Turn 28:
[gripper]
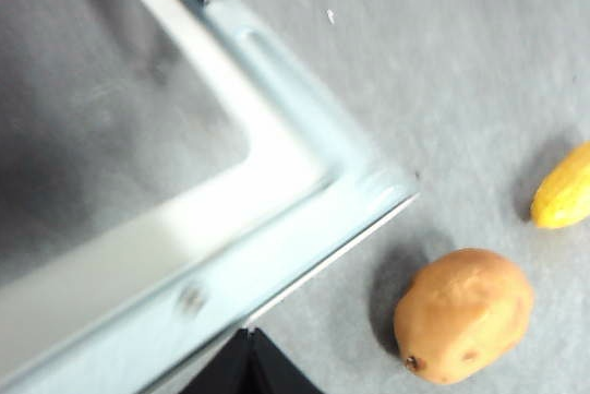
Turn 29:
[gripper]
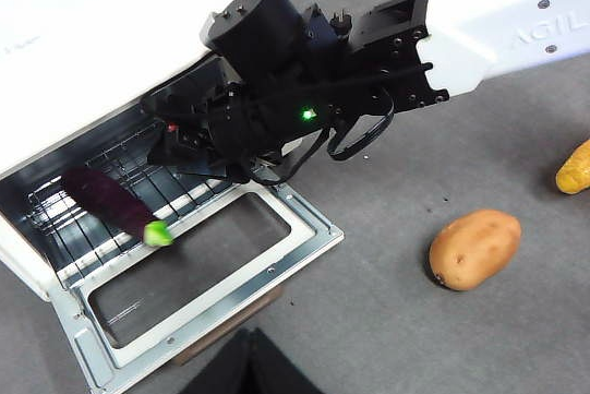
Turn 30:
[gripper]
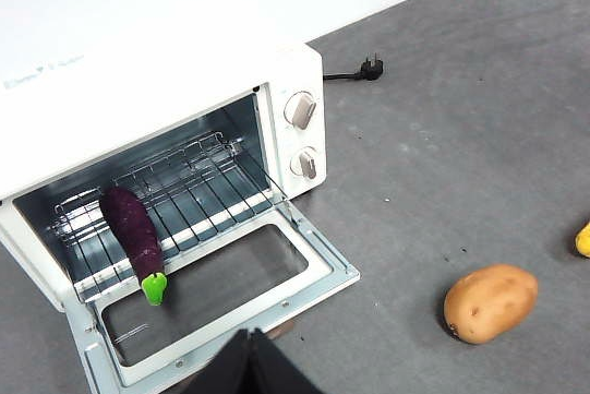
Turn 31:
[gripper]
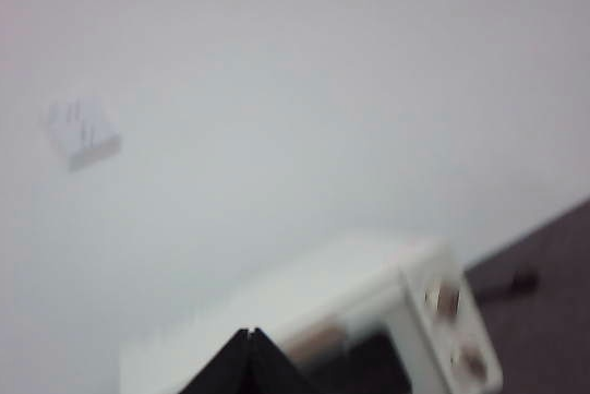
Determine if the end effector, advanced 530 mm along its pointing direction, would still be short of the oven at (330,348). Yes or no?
no
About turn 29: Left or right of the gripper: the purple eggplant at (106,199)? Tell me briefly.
Easy: left.
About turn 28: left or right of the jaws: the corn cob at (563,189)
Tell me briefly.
Going by the photo, right.
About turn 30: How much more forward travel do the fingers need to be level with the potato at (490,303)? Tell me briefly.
Around 307 mm to go.
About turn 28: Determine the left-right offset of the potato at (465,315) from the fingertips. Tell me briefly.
About 111 mm right.
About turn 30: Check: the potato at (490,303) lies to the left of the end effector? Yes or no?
no
